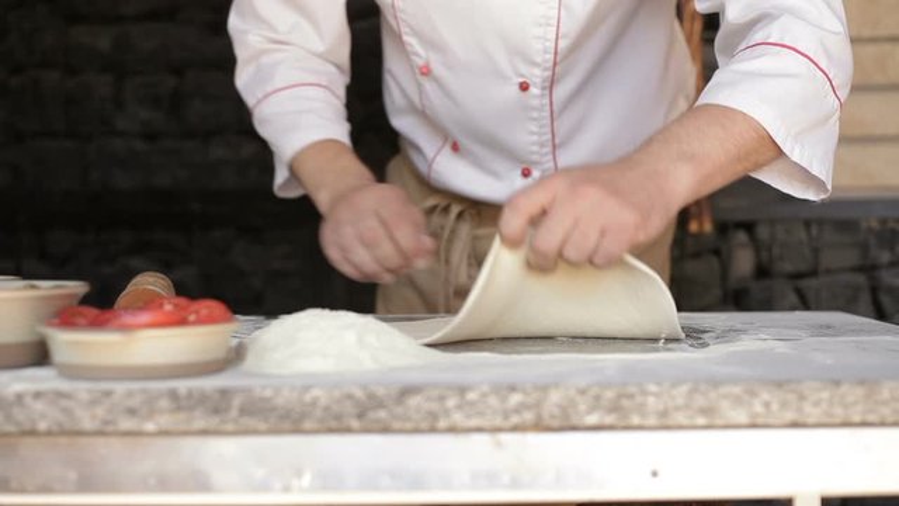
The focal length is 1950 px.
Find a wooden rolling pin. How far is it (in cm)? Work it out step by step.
Pixel: (145, 290)
Edges: (113, 307), (170, 280)
Apparent size = √((170 − 113)² + (307 − 280)²) = 63 px
True size ≈ 5.6 cm
Distance = focal length × true size / apparent size = 1950 × 5.6 / 63 = 173.3 cm
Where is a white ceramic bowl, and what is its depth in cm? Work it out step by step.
Pixel: (139, 350)
Edges: (51, 353), (229, 349)
Apparent size = √((229 − 51)² + (353 − 349)²) = 178 px
True size ≈ 13.5 cm
Distance = focal length × true size / apparent size = 1950 × 13.5 / 178 = 147.9 cm
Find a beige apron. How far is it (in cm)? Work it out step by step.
Pixel: (462, 249)
Edges: (378, 288), (670, 246)
Apparent size = √((670 − 378)² + (288 − 246)²) = 295 px
True size ≈ 33.3 cm
Distance = focal length × true size / apparent size = 1950 × 33.3 / 295 = 220.1 cm
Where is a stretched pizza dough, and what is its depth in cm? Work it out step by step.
Pixel: (556, 302)
Edges: (396, 325), (672, 297)
Apparent size = √((672 − 396)² + (325 − 297)²) = 277 px
True size ≈ 24.5 cm
Distance = focal length × true size / apparent size = 1950 × 24.5 / 277 = 172.5 cm
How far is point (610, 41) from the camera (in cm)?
214.6
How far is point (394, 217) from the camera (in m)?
1.831
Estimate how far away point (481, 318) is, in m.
1.689
